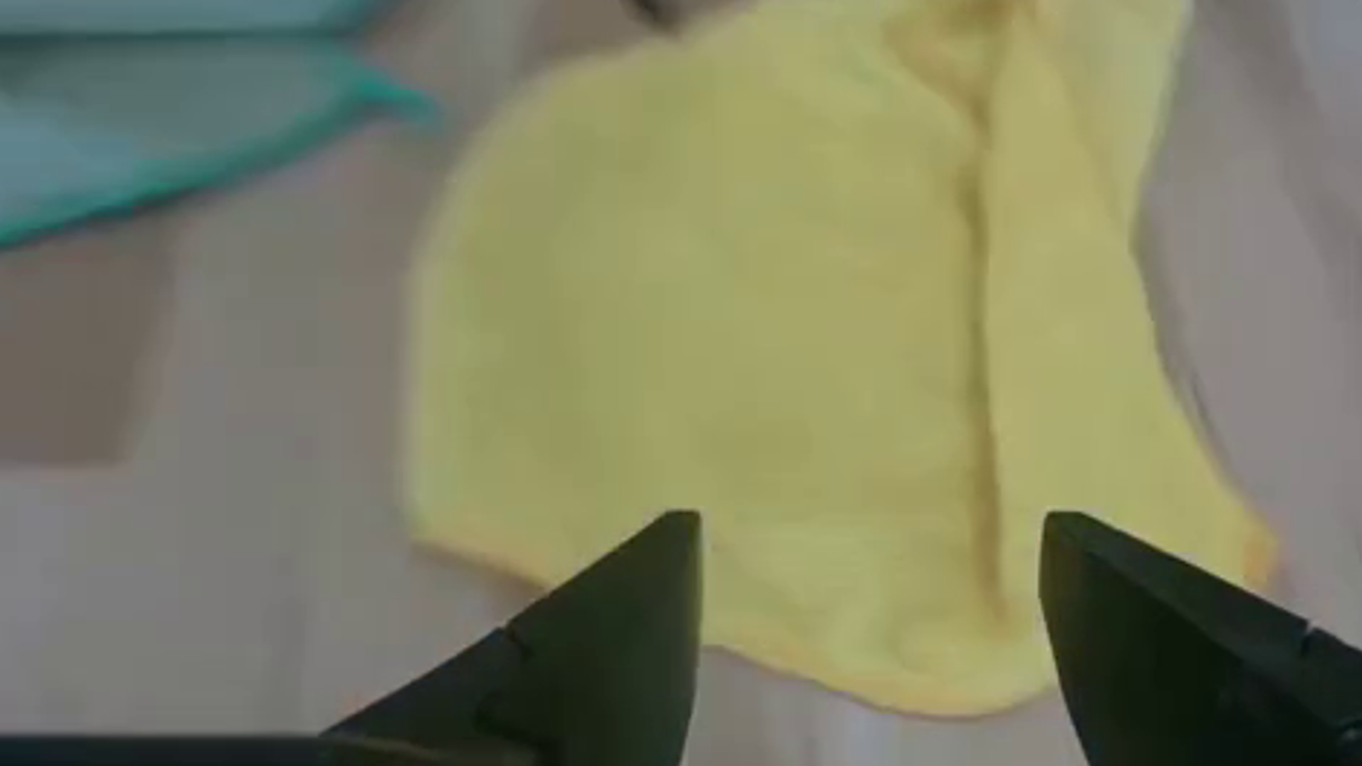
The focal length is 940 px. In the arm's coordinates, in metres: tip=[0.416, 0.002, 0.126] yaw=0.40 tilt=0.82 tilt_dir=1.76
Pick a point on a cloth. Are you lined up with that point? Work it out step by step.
Cloth: pixel (117, 1)
Going straight down, the gripper lands at: (704, 688)
Offset right in the picture ≈ -0.181 m
Offset up in the picture ≈ 0.186 m
Picture right, in the arm's axes = (cos(yaw), sin(yaw)) = (cos(0.40), sin(0.40)) = (0.921, 0.389)
Picture up, in the arm's axes = (-sin(yaw), cos(yaw)) = (-0.389, 0.921)
Move = offset right × picture right + offset up × picture up = -0.181 × (0.921, 0.389) + 0.186 × (-0.389, 0.921) = (-0.239, 0.101) m
Target = tip + move = (0.416, 0.002) + (-0.239, 0.101) = (0.177, 0.103) m
Distance to move = √((-0.239)² + 0.101²) = 0.259 m
Lined up (within 0.02 m)? 0.259 ≥ 0.02, so no
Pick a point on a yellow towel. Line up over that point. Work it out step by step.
Yellow towel: pixel (785, 322)
Going straight down, the gripper lands at: (704, 688)
Offset right in the picture ≈ 0.021 m
Offset up in the picture ≈ 0.105 m
Picture right, in the arm's axes = (cos(yaw), sin(yaw)) = (cos(0.40), sin(0.40)) = (0.921, 0.389)
Picture up, in the arm's axes = (-sin(yaw), cos(yaw)) = (-0.389, 0.921)
Move = offset right × picture right + offset up × picture up = 0.021 × (0.921, 0.389) + 0.105 × (-0.389, 0.921) = (-0.022, 0.105) m
Target = tip + move = (0.416, 0.002) + (-0.022, 0.105) = (0.394, 0.107) m
Distance to move = √((-0.022)² + 0.105²) = 0.107 m
Lined up before moving (within 0.02 m)? 0.107 ≥ 0.02, so no
